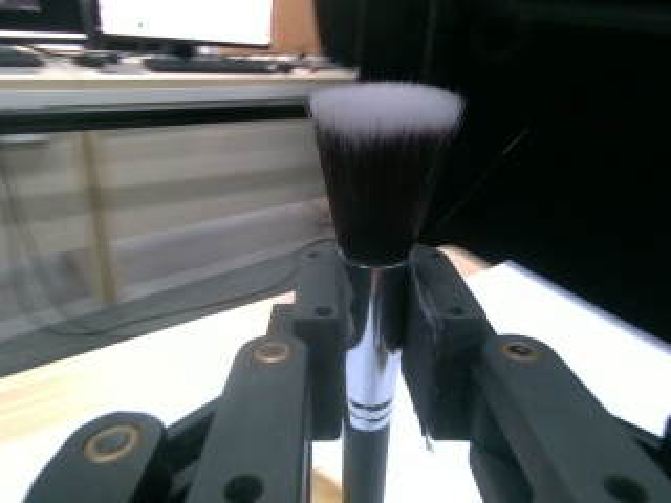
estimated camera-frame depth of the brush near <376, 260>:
9 cm.
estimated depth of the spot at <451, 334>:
7 cm.
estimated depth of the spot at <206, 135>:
149 cm.
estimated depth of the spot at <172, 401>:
37 cm.
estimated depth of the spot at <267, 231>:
202 cm.
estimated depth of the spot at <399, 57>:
134 cm.
